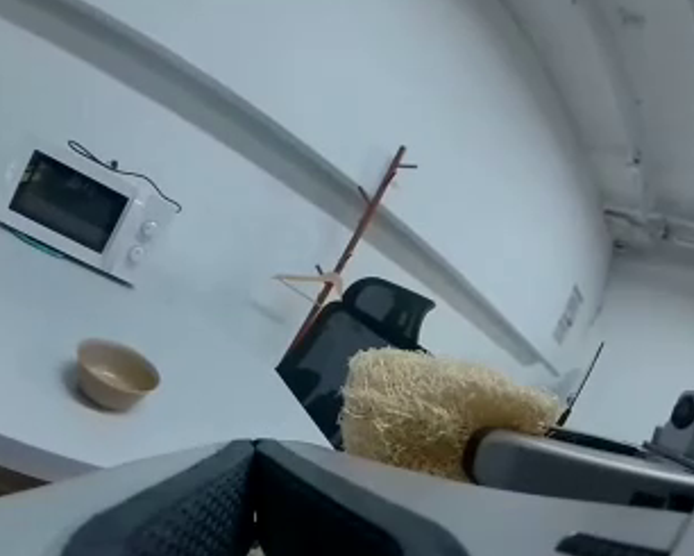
Q: Tell me how far into the scene the point at (19,55) sits, measured from the camera.
A: around 0.726 m
Q: For this image, determine the depth of the point at (314,361).
A: around 1.185 m
Q: So how far away from us is the point at (568,225) in this picture?
A: around 2.745 m
Q: Who is nearer to the camera, the point at (484,312) or the point at (153,139)?
A: the point at (153,139)
Q: Work out whether the point at (529,94) or the point at (146,221) is the more distant one.
A: the point at (529,94)
Q: I'd like to know the distance between the point at (529,94) and the point at (153,139).
A: around 2.285 m
